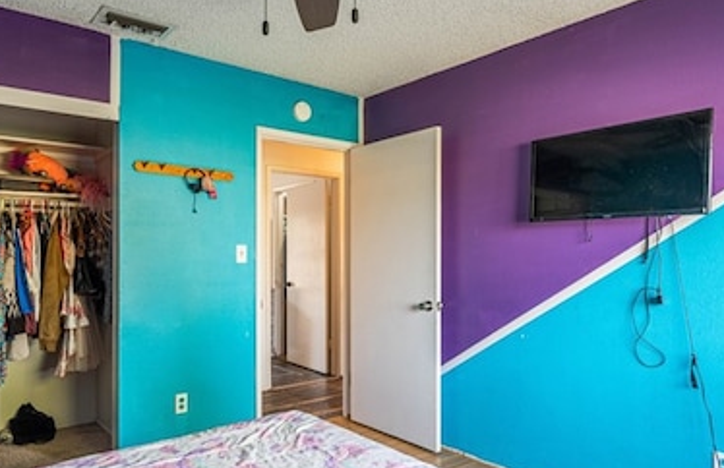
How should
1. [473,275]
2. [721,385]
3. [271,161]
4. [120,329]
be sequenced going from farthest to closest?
[271,161]
[473,275]
[120,329]
[721,385]

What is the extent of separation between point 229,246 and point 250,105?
899mm

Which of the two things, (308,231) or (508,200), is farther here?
(308,231)

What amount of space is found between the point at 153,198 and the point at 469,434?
7.60 feet

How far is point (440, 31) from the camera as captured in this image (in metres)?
2.82

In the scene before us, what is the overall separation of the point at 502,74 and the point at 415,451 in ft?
7.47

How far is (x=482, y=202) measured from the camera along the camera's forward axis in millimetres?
3123

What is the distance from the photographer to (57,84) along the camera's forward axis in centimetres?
252

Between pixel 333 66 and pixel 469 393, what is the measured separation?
2147 mm

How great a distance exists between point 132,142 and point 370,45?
4.61 feet

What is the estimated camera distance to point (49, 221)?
120 inches

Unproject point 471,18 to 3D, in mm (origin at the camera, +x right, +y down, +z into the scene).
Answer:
(514, -1041, 2681)

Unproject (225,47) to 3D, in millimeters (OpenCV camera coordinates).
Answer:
(-778, -1032, 2915)

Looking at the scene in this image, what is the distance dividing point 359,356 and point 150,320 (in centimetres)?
148

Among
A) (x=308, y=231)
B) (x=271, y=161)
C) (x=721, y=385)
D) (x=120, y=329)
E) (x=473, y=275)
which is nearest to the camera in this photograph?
(x=721, y=385)

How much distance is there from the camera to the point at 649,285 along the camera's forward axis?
245cm

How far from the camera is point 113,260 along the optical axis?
2.74 meters

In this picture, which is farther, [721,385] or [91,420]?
[91,420]

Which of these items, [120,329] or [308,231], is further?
[308,231]

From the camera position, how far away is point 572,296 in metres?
2.70

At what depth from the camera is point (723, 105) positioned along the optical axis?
7.60 ft

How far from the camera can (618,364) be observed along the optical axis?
2.52m

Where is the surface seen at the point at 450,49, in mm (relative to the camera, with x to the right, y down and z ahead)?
(472, -1023, 3055)
